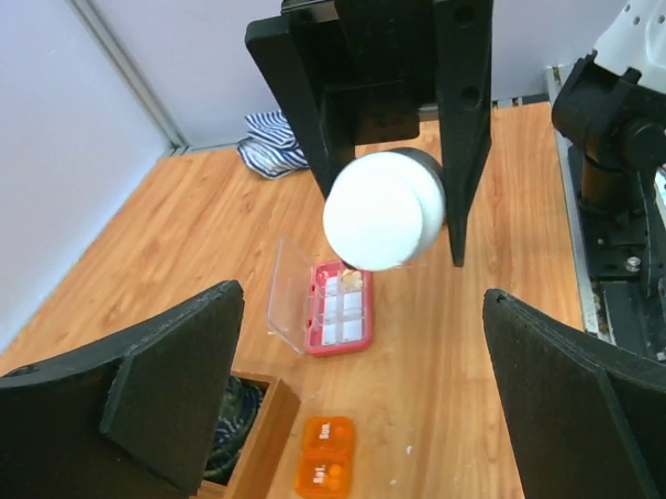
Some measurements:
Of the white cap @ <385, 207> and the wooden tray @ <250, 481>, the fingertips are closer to the white cap.
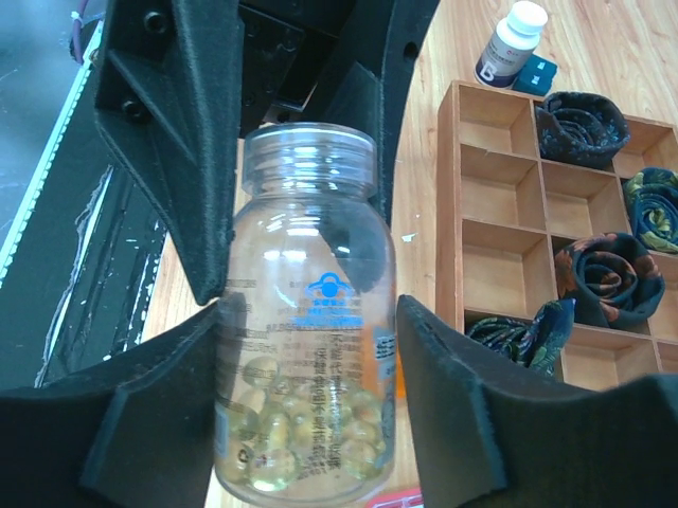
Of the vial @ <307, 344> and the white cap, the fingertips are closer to the vial.
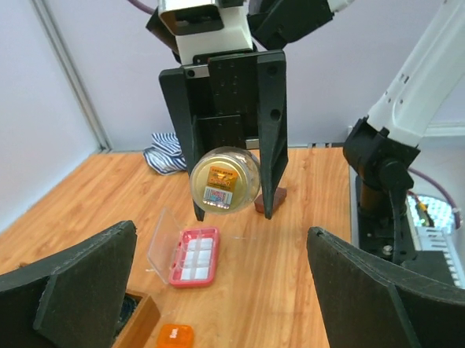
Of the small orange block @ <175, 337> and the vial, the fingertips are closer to the vial.
